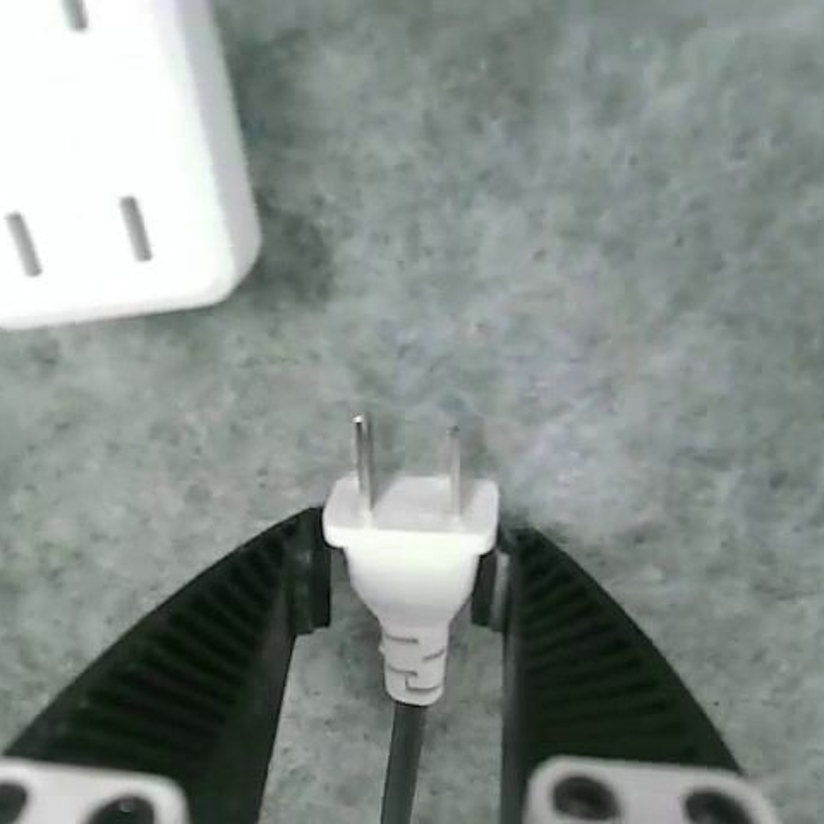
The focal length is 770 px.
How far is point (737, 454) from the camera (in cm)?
11.5
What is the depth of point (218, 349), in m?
0.11
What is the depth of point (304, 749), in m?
0.14
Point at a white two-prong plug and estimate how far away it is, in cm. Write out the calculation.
Location: (414, 536)
Endpoints: (323, 528), (472, 580)
Apparent span = sqrt((472 - 323)^2 + (580 - 528)^2) = 158 px
Actual span: about 2.2 cm
Depth = focal length * actual span / apparent span = 770 * 2.2 / 158 = 10.7 cm
